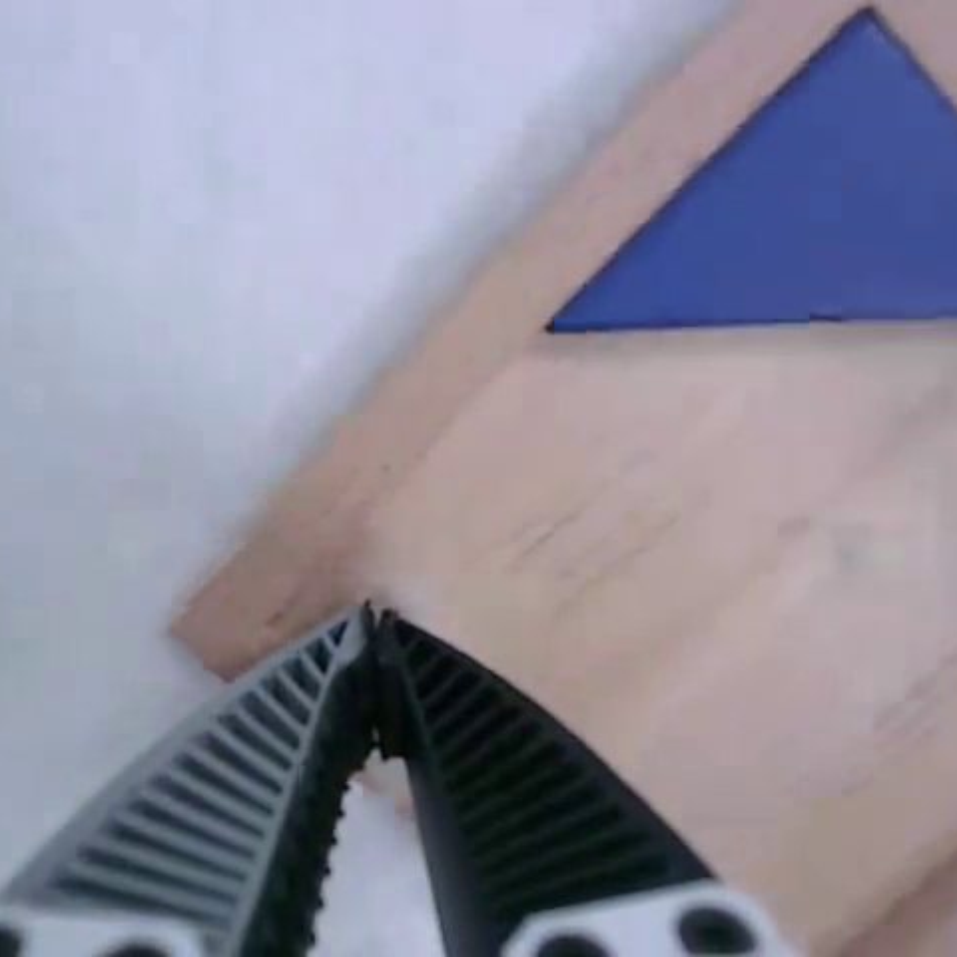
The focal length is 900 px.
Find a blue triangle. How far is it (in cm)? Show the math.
Location: (846, 210)
Endpoints: (799, 73), (808, 322)
Size in pixels = sqrt((808 - 799)^2 + (322 - 73)^2) = 249 px
Physical size ≈ 2.8 cm
Depth = focal length * physical size / size in pixels = 900 * 2.8 / 249 = 10.1 cm
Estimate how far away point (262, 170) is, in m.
0.099
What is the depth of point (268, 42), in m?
0.094
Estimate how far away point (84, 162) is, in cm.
9.8
